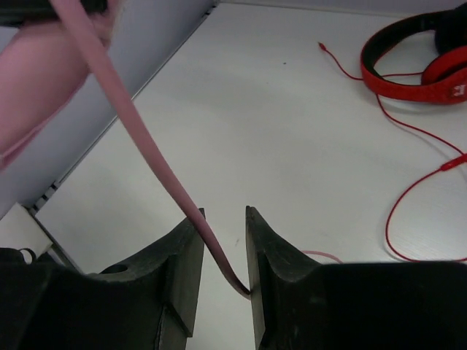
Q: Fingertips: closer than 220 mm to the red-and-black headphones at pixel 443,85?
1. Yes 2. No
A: 2
